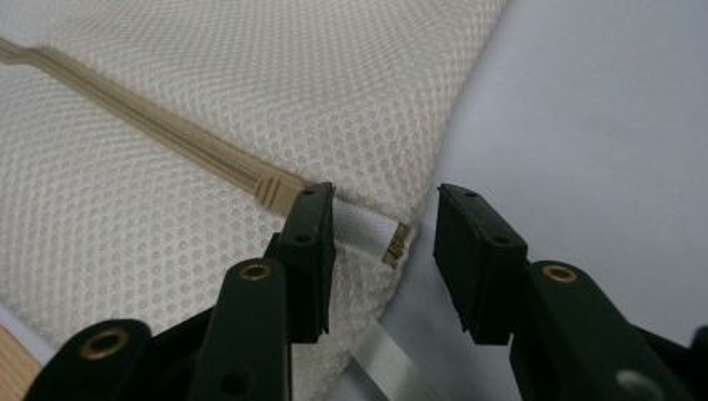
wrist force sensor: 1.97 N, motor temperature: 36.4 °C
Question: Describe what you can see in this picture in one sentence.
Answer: Two dark gripper fingers are open near the corner of a cream mesh bag with a tan zipper, which lies on a pale surface.

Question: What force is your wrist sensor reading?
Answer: 1.97 N

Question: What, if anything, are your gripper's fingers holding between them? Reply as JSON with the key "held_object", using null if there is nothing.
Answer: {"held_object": null}

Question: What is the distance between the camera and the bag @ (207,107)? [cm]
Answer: Approximately 13.6 cm.

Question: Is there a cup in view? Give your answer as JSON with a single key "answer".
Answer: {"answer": "no"}

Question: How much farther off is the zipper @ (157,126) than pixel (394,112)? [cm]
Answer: Approximately 3.0 cm.

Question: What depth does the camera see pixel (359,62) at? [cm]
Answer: Approximately 14.4 cm.

